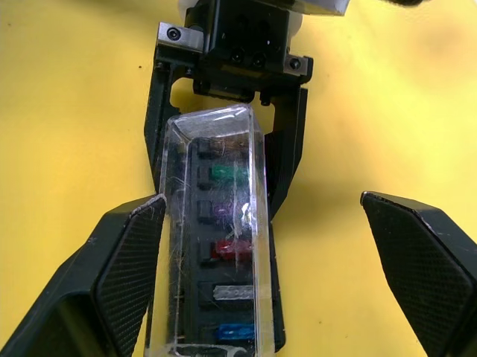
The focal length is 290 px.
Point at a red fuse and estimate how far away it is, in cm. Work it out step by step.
Pixel: (227, 249)
Edge pixels: (213, 251), (252, 248)
Span in the image = sqrt((252 - 213)^2 + (251 - 248)^2) = 39 px
True span: about 1.5 cm
Distance from the camera = focal length * true span / span in the image = 290 * 1.5 / 39 = 11.2 cm
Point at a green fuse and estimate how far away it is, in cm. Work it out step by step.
Pixel: (220, 172)
Edge pixels: (211, 172), (247, 174)
Span in the image = sqrt((247 - 211)^2 + (174 - 172)^2) = 36 px
True span: about 1.5 cm
Distance from the camera = focal length * true span / span in the image = 290 * 1.5 / 36 = 12.1 cm
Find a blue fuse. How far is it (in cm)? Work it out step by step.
Pixel: (229, 331)
Edge pixels: (217, 332), (254, 332)
Span in the image = 254 - 217 = 37 px
True span: about 1.3 cm
Distance from the camera = focal length * true span / span in the image = 290 * 1.3 / 37 = 10.2 cm
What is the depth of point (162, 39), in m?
0.122
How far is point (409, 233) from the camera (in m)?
0.075
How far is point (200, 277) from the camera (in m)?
0.109
